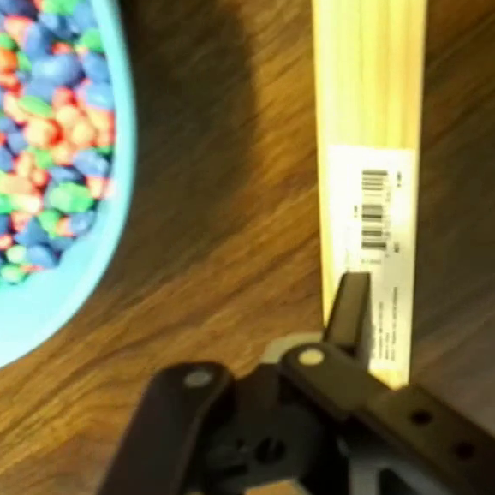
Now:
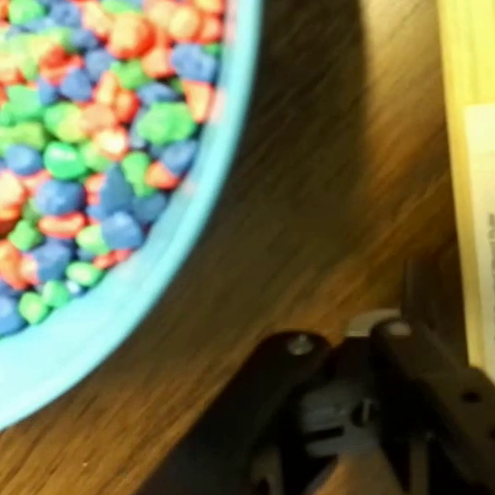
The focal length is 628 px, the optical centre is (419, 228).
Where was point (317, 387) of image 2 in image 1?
on the gripper
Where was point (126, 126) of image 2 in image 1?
[41, 190]
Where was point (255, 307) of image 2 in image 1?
[159, 260]
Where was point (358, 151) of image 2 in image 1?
[245, 160]
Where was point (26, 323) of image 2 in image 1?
out of view
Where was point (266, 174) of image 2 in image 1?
[169, 167]
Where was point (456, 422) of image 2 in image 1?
on the gripper
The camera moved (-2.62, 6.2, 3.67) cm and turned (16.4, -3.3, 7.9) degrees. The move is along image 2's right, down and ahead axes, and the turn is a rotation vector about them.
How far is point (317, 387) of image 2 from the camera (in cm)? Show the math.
Same point in image 1: it moves with the camera, so can't triangulate
Estimated depth ≈ 11.2 cm
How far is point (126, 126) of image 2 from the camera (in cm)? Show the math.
Same point in image 1: (41, 190)
Lens distortion: small
Corrected for the turn = (41, 190) rotated by (-16.4, 3.3, -7.9) degrees = (87, 421)
Parallax in y = 421 − 126 = 295 px
Pixels from centre = 421 − 228 = 193 px
Depth = (focal length × move down − pixels from centre × move ahead) ÷ parallax = (628 × 6.2 − 193 × 3.67) ÷ 295 = (3893.6 − 708.31) ÷ 295 = 3185.29 ÷ 295 = 10.8 cm
